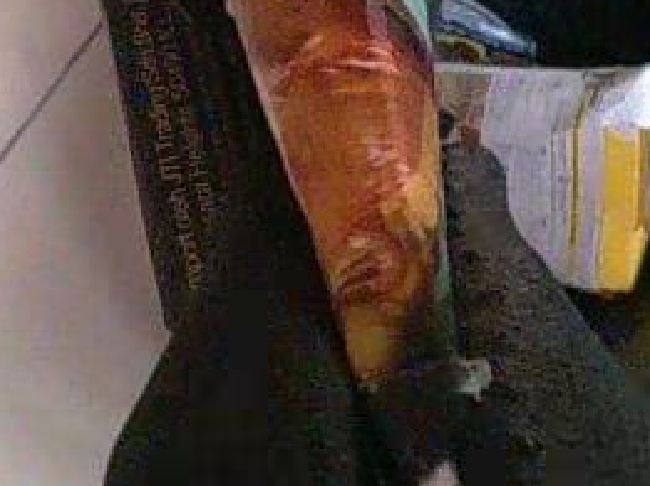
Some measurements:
Can you tell how far the spot at (609, 231) is from the camera? Tell me briefly.
=> The spot at (609, 231) is at a depth of 18.5 inches.
What's the distance between the spot at (293, 100) and the spot at (408, 353)? Answer in a sentence.
=> The direct distance between the spot at (293, 100) and the spot at (408, 353) works out to 0.8 inches.
Camera-wise, the spot at (70, 95) or the spot at (388, 251), which is closer? Answer in a sentence.
=> Comparing the spot at (70, 95) and the spot at (388, 251), the smaller distance from the camera belongs to the spot at (388, 251).
Please report the distance between the lens and the spot at (68, 251). Answer in a sentence.
=> The camera is separated from the spot at (68, 251) by 24.3 inches.
Need depth of the spot at (293, 100) from the camera. Answer in a sentence.
=> Relative to the camera, the spot at (293, 100) sits at a depth of 2.8 inches.
